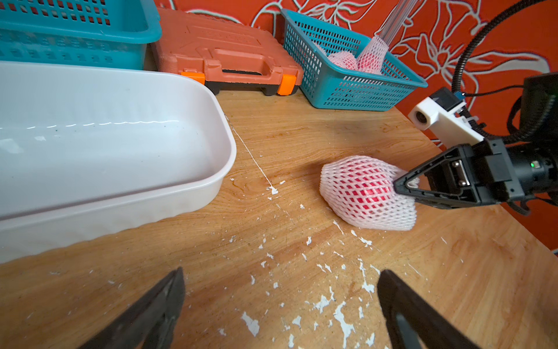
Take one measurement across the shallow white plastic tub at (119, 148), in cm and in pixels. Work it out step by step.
Physical size ~ 16.1 cm
Opposite edges: (117, 69), (117, 231)
Size in pixels = 231 - 69 = 162 px
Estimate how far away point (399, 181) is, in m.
0.23
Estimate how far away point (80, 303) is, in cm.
14.5
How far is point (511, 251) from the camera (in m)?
0.37
